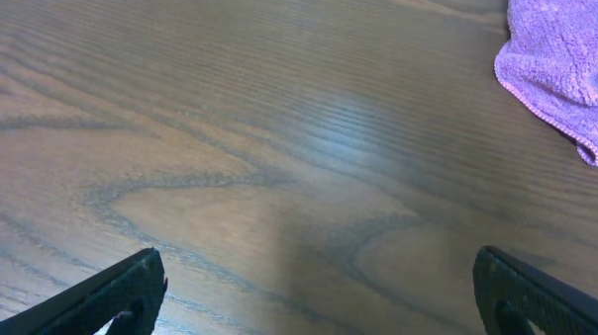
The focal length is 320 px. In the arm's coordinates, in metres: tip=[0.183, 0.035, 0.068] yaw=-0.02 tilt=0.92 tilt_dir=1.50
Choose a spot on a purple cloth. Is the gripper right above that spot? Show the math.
Purple cloth: pixel (568, 46)
Where the gripper would land: (302, 295)
Gap right in the picture ≈ 0.186 m
Gap up in the picture ≈ 0.166 m
Picture right, in the arm's axes = (cos(yaw), sin(yaw)) = (cos(-0.02), sin(-0.02)) = (1.000, -0.020)
Picture up, in the arm's axes = (-sin(yaw), cos(yaw)) = (0.020, 1.000)
Move = gap right × picture right + gap up × picture up = 0.186 × (1.000, -0.020) + 0.166 × (0.020, 1.000) = (0.189, 0.162) m
Target = tip + move = (0.183, 0.035) + (0.189, 0.162) = (0.372, 0.197) m
Distance to move = √(0.189² + 0.162²) = 0.249 m
Lined up (within 0.02 m)? 0.249 ≥ 0.02, so no
